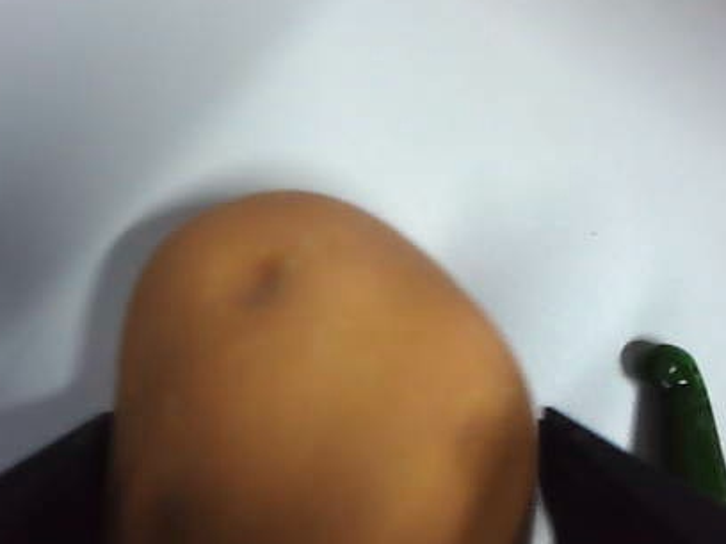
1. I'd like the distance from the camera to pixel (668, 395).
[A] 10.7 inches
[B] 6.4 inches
B
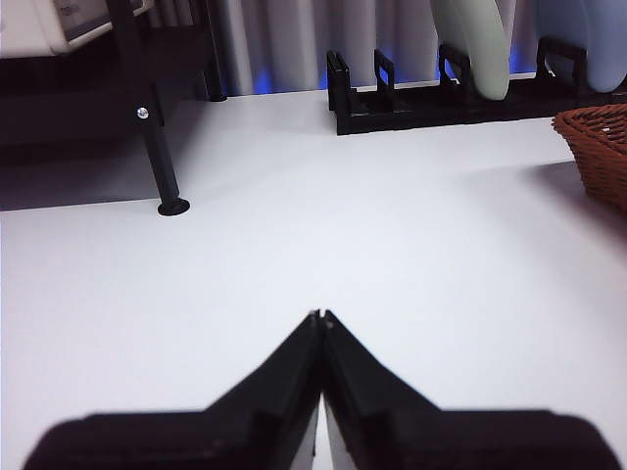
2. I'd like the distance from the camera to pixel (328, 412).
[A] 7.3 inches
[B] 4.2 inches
B
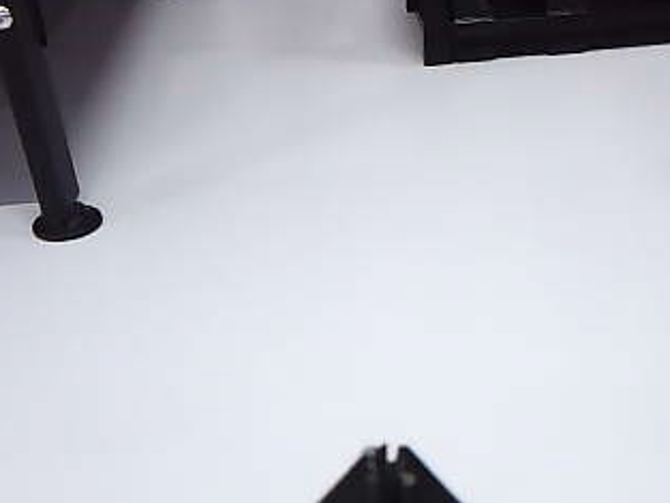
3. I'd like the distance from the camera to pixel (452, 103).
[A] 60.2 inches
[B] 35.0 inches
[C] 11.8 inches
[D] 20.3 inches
D
